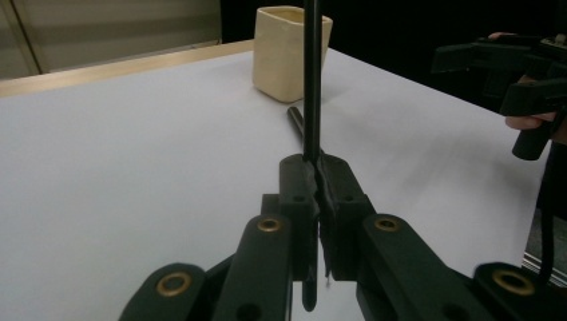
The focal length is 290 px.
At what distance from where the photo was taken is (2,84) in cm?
38.9

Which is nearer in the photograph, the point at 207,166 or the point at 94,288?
the point at 94,288

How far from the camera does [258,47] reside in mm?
384

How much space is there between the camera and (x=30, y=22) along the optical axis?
1133 millimetres

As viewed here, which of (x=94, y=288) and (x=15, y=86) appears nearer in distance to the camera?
(x=94, y=288)

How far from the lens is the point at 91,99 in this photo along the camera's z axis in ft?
1.153

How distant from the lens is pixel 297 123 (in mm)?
353

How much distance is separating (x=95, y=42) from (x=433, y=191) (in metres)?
1.575

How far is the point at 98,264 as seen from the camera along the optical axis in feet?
0.645

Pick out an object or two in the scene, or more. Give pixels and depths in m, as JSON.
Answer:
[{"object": "cup", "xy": [288, 51], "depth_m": 0.361}, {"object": "stick", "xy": [310, 74], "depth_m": 0.090}]

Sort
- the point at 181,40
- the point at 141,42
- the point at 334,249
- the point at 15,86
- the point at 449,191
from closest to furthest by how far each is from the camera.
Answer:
the point at 334,249
the point at 449,191
the point at 15,86
the point at 141,42
the point at 181,40

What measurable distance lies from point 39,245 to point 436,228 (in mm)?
319

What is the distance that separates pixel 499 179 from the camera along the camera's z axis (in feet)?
1.130

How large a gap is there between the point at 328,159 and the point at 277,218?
0.033 metres

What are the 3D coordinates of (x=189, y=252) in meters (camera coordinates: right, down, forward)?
(-0.070, 0.067, 0.214)

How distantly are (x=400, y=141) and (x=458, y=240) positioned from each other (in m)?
0.153

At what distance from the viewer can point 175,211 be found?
0.239 metres

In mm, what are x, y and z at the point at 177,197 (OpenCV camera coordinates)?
(-93, 32, 252)
